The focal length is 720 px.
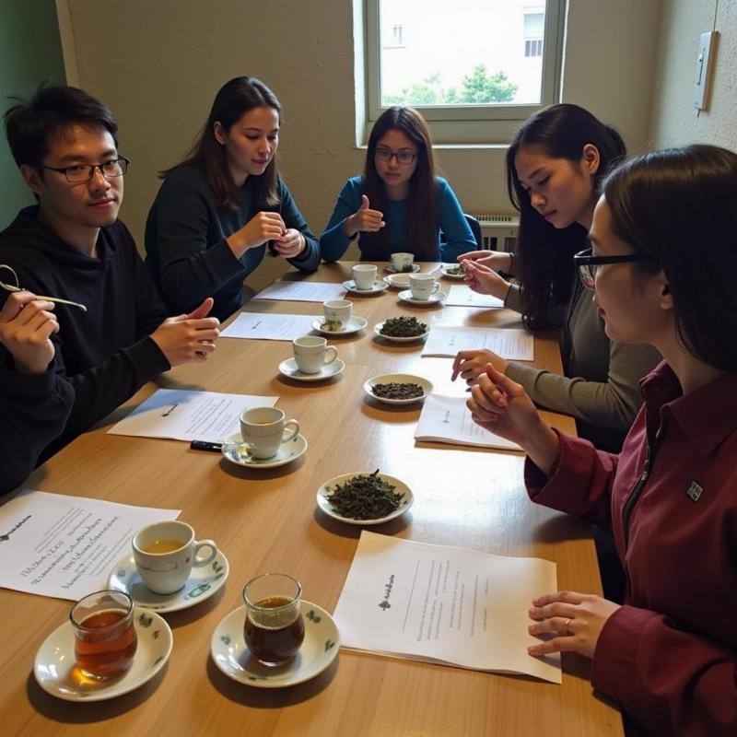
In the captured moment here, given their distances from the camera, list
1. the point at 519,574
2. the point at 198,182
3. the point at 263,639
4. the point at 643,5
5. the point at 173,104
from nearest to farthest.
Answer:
the point at 263,639 < the point at 519,574 < the point at 198,182 < the point at 643,5 < the point at 173,104

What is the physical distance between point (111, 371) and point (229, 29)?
8.02 ft

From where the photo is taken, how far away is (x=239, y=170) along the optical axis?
2479 mm

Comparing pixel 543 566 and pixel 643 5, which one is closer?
pixel 543 566

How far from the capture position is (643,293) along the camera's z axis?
3.10 feet

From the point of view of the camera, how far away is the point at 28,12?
3172 millimetres

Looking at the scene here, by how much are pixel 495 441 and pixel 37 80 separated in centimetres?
301

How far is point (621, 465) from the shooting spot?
1.11 m

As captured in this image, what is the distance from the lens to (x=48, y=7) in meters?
3.31

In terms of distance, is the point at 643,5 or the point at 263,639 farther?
the point at 643,5

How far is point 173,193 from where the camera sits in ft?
7.51

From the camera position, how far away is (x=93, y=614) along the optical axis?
0.81 metres

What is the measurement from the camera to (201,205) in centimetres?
229

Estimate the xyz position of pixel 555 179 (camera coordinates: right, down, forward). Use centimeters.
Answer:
(43, -44, 167)

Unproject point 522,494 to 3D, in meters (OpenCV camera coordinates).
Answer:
(0.25, 0.20, 1.16)

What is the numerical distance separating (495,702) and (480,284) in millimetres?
1498

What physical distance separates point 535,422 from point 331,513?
1.17 feet

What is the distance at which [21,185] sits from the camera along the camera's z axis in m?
3.20

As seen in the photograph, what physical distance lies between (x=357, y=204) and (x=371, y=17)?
1.09m

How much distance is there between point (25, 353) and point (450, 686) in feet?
2.82

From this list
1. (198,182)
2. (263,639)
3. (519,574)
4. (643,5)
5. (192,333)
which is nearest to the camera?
(263,639)

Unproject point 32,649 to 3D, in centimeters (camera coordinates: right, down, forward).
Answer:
(-39, 32, 83)

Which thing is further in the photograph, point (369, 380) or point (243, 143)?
point (243, 143)
